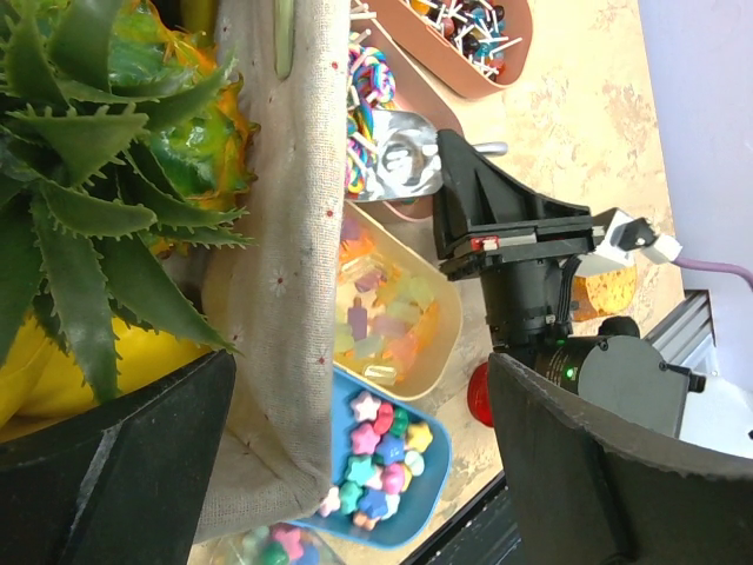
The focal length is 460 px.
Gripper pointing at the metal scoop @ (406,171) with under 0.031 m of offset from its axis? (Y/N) N
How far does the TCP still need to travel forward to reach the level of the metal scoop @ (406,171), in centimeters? Still 17.5 cm.
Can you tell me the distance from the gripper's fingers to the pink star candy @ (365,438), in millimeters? Around 223 mm to the pink star candy @ (365,438).
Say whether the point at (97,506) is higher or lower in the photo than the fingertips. The point at (97,506) is lower in the photo.
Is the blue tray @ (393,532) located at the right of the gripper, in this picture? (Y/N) Y
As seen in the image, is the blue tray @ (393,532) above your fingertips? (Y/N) N.
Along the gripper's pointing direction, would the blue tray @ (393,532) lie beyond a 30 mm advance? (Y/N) N
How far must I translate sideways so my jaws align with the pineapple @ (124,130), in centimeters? Best guess: 2.9 cm left.
